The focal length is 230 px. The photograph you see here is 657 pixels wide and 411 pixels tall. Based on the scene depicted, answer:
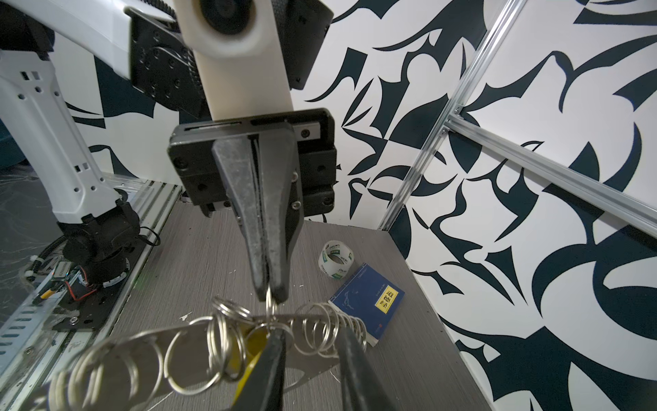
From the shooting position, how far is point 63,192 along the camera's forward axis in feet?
1.02

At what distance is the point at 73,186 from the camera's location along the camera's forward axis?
0.31 meters

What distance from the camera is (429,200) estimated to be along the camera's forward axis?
0.74 metres

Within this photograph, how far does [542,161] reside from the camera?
1.496 feet

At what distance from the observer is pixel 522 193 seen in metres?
0.51

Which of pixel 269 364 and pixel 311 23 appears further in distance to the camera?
pixel 311 23

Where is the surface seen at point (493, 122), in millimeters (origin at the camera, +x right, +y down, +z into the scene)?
(459, -205, 585)

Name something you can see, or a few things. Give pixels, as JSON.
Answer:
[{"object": "keyring", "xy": [220, 331]}]

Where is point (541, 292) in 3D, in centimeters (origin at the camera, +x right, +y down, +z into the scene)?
(45.1, 15.5, 45.4)

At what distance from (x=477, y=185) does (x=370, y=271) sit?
355mm

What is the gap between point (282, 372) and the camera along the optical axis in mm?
71

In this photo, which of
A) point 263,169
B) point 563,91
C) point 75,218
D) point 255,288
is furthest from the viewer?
point 563,91

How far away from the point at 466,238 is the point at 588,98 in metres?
0.34

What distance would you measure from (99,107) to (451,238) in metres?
0.96

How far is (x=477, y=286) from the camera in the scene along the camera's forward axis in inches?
22.39

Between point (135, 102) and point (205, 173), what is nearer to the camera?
point (205, 173)

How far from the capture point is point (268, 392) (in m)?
0.06

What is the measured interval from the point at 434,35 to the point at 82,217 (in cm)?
81.0
